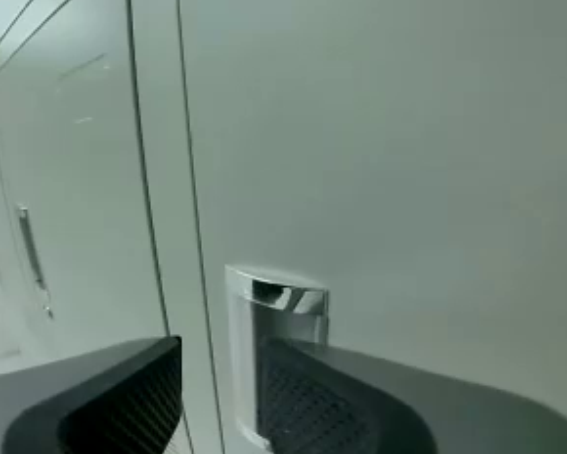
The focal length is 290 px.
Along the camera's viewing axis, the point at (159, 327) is 16 cm out.
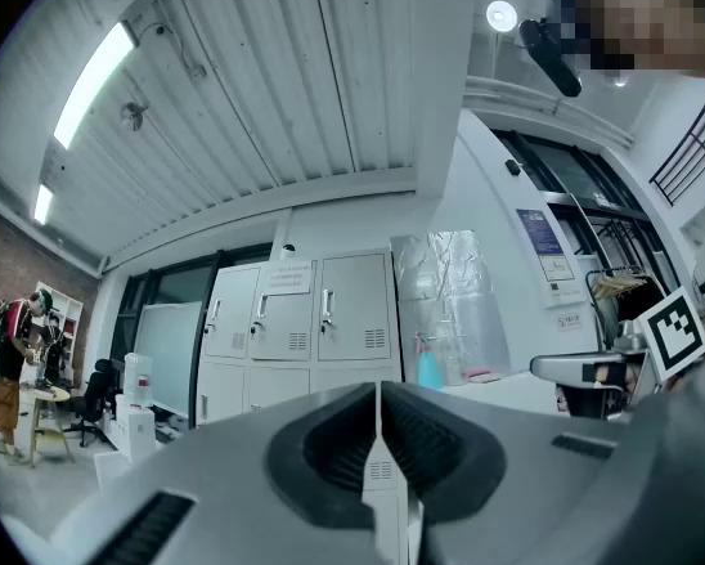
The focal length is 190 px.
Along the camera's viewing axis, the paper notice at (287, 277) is 83 cm out.
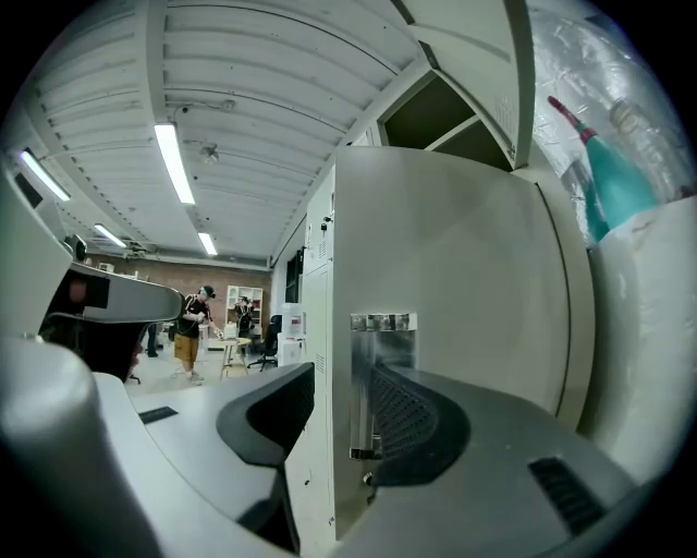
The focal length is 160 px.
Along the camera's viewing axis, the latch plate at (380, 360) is 10 cm out.
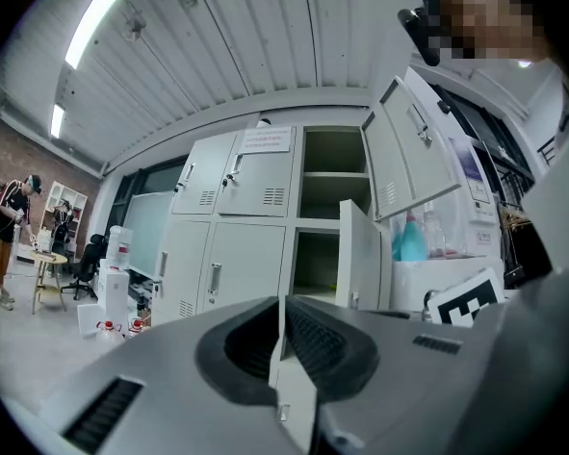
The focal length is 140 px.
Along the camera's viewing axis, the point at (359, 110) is 108 cm out.
